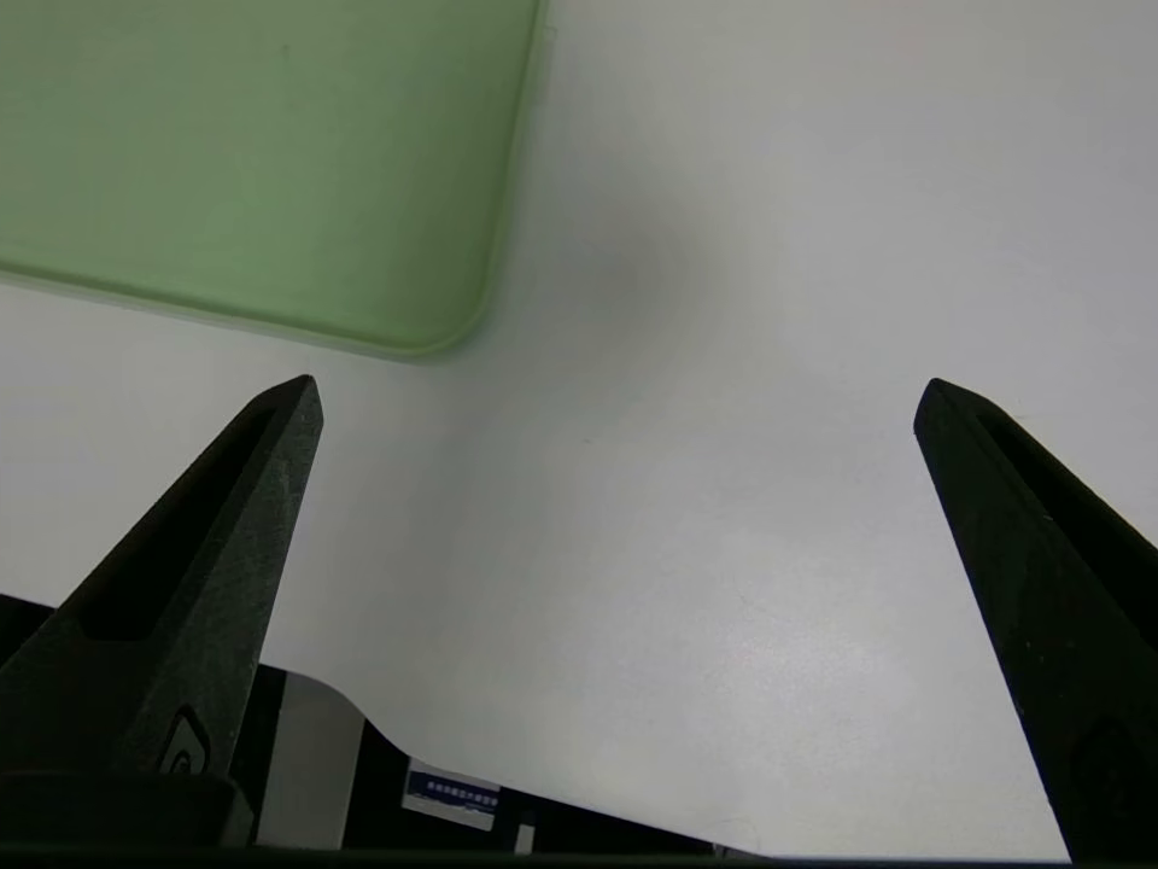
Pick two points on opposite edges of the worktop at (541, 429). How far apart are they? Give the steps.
Physical span ≈ 29.3 cm
Edges: (541, 77), (541, 793)
Apparent span = 793 − 77 = 716 px
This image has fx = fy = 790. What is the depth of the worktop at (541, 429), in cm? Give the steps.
Depth = focal length × physical span / apparent span = 790 × 29.3 / 716 = 32.3 cm
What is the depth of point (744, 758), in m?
0.314
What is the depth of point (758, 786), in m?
0.313
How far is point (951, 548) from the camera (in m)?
0.300
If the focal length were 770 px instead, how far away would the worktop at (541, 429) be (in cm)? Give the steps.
Depth = focal length × physical span / apparent span = 770 × 29.3 / 716 = 31.5 cm
